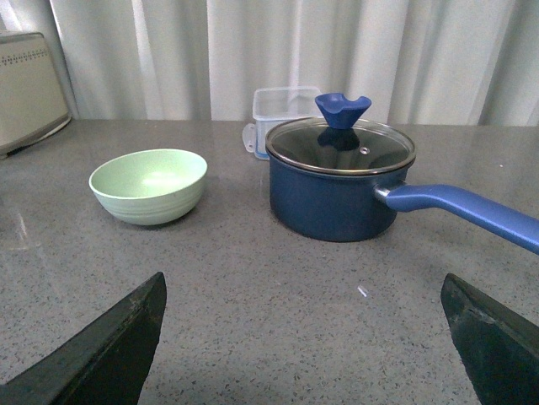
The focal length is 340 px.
### Measure the width of the green bowl from the image. Roughly is fine.
5 inches

### Which has more distance from the camera: the green bowl or the long blue handle?
the green bowl

